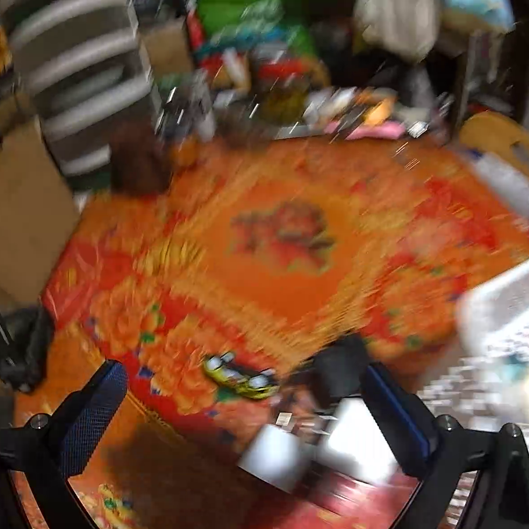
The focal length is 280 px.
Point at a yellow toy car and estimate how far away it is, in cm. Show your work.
Position in the image: (240, 378)
Edges: (232, 391), (244, 365)
Size in the image = sqrt((244 - 232)^2 + (391 - 365)^2) = 29 px
Actual size: about 2.5 cm
Distance from the camera = focal length * actual size / size in the image = 280 * 2.5 / 29 = 24.1 cm
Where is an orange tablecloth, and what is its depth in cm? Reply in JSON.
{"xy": [273, 277], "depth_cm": 30.1}
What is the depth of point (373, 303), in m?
0.27
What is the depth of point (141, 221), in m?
0.39
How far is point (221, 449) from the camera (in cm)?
20.4
